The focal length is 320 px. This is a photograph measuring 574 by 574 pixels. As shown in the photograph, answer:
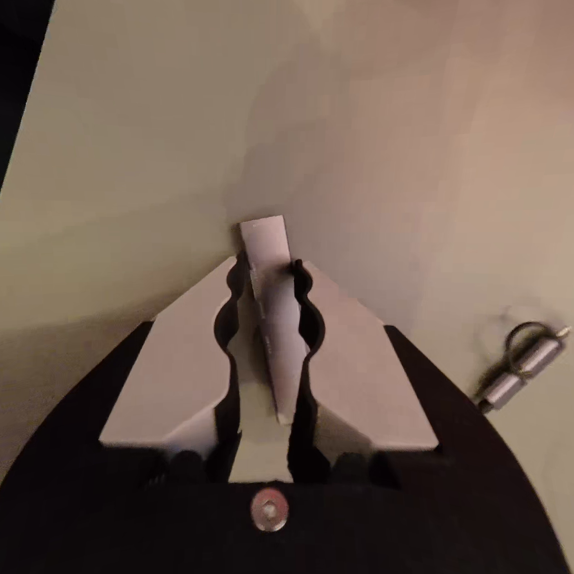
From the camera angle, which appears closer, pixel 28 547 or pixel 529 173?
pixel 28 547

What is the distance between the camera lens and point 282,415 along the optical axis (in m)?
0.166

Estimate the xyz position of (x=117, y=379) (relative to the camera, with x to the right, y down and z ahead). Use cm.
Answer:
(-4.1, 2.2, 7.3)

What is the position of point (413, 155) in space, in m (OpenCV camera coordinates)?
(0.060, -0.063, 0.157)

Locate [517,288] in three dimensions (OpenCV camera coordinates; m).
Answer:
(0.122, 0.001, 0.177)

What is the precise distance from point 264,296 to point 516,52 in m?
0.163

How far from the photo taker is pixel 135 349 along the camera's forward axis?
0.082 meters

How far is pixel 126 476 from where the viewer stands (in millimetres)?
55

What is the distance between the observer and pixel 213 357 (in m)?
0.081

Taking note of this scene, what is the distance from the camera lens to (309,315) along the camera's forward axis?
0.103 metres

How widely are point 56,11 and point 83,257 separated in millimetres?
100

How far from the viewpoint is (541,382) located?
7.47 inches

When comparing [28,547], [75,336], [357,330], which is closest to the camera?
[28,547]

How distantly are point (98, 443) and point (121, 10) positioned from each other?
0.165 m

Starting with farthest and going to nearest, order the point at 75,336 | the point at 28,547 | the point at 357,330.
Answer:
the point at 75,336 > the point at 357,330 > the point at 28,547

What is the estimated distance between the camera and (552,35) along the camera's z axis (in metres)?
0.156

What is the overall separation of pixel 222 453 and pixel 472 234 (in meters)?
0.174

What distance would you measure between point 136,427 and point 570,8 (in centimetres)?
24.2

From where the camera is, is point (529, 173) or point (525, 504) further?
point (529, 173)

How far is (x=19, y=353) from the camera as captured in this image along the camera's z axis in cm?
14.5

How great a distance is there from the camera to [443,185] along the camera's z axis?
0.531ft

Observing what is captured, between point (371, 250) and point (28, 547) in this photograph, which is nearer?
point (28, 547)

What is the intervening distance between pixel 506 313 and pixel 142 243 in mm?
193
